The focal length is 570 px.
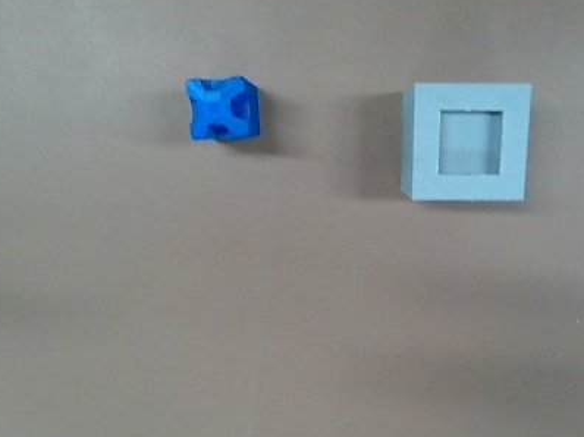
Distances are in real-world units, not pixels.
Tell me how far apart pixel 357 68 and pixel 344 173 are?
94mm

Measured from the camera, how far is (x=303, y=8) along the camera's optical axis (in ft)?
1.66

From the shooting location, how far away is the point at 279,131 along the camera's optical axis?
1.712 ft

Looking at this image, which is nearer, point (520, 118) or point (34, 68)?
point (520, 118)

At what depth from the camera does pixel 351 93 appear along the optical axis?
0.51m

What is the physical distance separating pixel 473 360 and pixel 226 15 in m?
0.39

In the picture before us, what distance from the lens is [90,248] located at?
546mm

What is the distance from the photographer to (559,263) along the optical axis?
20.56 inches

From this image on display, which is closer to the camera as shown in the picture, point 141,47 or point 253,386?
point 141,47

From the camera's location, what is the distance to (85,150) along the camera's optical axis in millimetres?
534

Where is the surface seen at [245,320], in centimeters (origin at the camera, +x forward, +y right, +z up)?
(54.6, -4.4, -9.9)

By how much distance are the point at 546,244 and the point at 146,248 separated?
37.9 centimetres

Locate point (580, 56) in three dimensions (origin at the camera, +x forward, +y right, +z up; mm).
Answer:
(497, 258, 145)

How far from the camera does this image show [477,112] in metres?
0.44

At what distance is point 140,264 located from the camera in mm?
545

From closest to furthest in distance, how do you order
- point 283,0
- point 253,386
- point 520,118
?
point 520,118
point 283,0
point 253,386

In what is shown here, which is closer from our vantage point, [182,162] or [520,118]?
[520,118]

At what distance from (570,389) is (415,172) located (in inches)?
11.48

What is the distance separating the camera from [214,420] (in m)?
0.56

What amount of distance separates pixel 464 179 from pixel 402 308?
155mm

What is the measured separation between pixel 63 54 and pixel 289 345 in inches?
13.08

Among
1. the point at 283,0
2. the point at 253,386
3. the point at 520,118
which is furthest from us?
the point at 253,386

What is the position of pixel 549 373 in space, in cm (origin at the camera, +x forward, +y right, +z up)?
(53.5, 25.7, -15.4)
